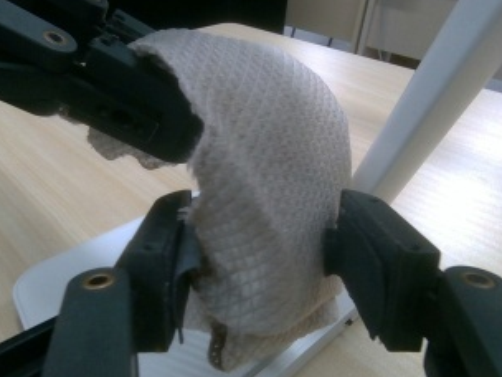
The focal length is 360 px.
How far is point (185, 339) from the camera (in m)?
0.148
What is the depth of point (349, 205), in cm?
9.1
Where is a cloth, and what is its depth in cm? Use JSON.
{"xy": [269, 164], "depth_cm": 8.3}
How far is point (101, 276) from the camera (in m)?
0.066
